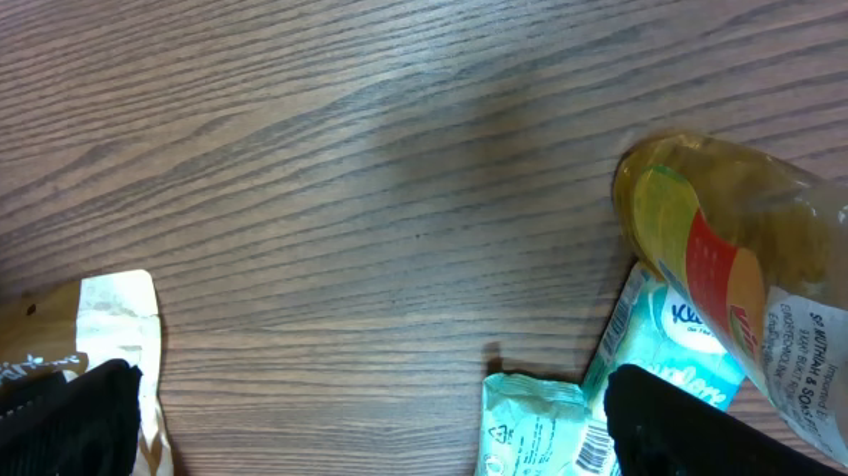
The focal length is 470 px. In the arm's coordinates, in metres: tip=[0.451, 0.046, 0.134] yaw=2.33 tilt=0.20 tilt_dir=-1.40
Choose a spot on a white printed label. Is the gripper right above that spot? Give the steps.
White printed label: pixel (805, 349)
Where the gripper would land: (434, 201)
Error right in the image ≈ 0.080 m
Error up in the image ≈ 0.011 m, ignoring height (the point only appears below the landing spot because of the viewpoint)
Image right, in the arm's axes = (cos(yaw), sin(yaw)) = (cos(2.33), sin(2.33)) = (-0.688, 0.725)
Image up, in the arm's axes = (-sin(yaw), cos(yaw)) = (-0.725, -0.688)
Move = error right × image right + error up × image up = 0.080 × (-0.688, 0.725) + 0.011 × (-0.725, -0.688) = (-0.063, 0.050) m
New position = tip + move = (0.451, 0.046) + (-0.063, 0.050) = (0.388, 0.096) m
Length of the move = √((-0.063)² + 0.050²) = 0.080 m
Lined up (within 0.02 m)? 0.080 ≥ 0.02, so no
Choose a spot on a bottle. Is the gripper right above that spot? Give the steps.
Bottle: pixel (735, 220)
Where the gripper would land: (434, 201)
Error right in the image ≈ 0.081 m
Error up in the image ≈ 0.026 m, ignoring height (the point only appears below the landing spot because of the viewpoint)
Image right, in the arm's axes = (cos(yaw), sin(yaw)) = (cos(2.33), sin(2.33)) = (-0.688, 0.725)
Image up, in the arm's axes = (-sin(yaw), cos(yaw)) = (-0.725, -0.688)
Move = error right × image right + error up × image up = 0.081 × (-0.688, 0.725) + 0.026 × (-0.725, -0.688) = (-0.075, 0.041) m
New position = tip + move = (0.451, 0.046) + (-0.075, 0.041) = (0.376, 0.087) m
Length of the move = √((-0.075)² + 0.041²) = 0.085 m
Lined up (within 0.02 m)? 0.085 ≥ 0.02, so no
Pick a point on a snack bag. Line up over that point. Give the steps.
Snack bag: pixel (78, 326)
Where the gripper would land: (434, 201)
Error right in the image ≈ -0.213 m
Error up in the image ≈ -0.089 m
Image right, in the arm's axes = (cos(yaw), sin(yaw)) = (cos(2.33), sin(2.33)) = (-0.688, 0.725)
Image up, in the arm's axes = (-sin(yaw), cos(yaw)) = (-0.725, -0.688)
Move = error right × image right + error up × image up = -0.213 × (-0.688, 0.725) + (-0.089) × (-0.725, -0.688) = (0.211, -0.093) m
New position = tip + move = (0.451, 0.046) + (0.211, -0.093) = (0.662, -0.047) m
Length of the move = √(0.211² + (-0.093)²) = 0.231 m
Already lined up (within 0.02 m)? 0.231 ≥ 0.02, so no
